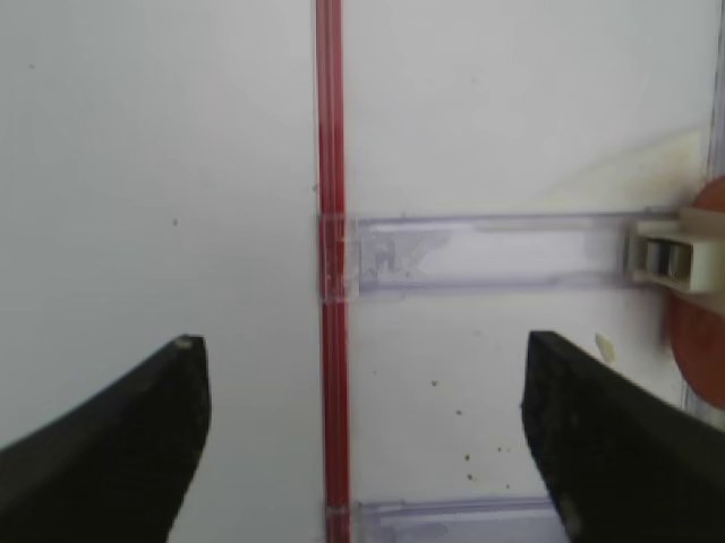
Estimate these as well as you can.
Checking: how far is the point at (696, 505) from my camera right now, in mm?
It's 62 mm away.

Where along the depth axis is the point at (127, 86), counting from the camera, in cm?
That's 22.2 cm.

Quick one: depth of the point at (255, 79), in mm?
223 mm, roughly.

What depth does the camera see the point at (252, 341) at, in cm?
It's roughly 24.5 cm from the lens.

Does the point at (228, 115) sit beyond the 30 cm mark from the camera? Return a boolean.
False

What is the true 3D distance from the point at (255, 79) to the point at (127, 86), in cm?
I get 5.0 cm.

